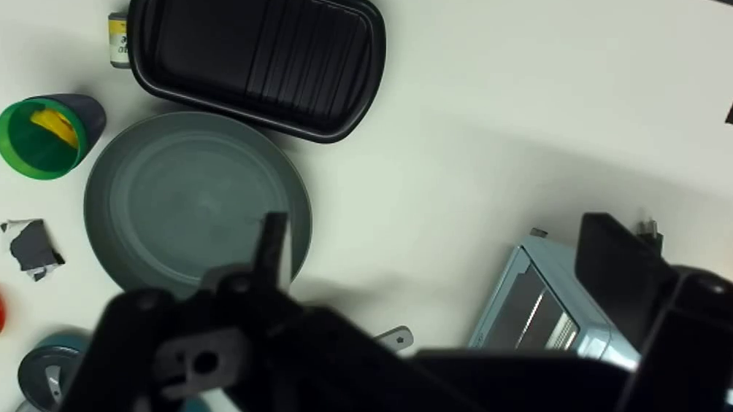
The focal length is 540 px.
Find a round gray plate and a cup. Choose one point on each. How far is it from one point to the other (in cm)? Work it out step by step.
Round gray plate: pixel (202, 197), depth ~ 62.1 cm
Cup: pixel (28, 149), depth ~ 53.1 cm
Difference across the image ~ 16.0 cm
Depth difference = 62.1 - 53.1 = 9.0 cm
Distance = sqrt(difference across the image**2 + depth difference**2) = sqrt(16.0**2 + 9.0**2) = 18.4 cm
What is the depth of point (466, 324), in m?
0.69
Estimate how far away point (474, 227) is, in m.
0.64
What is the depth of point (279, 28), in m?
0.56
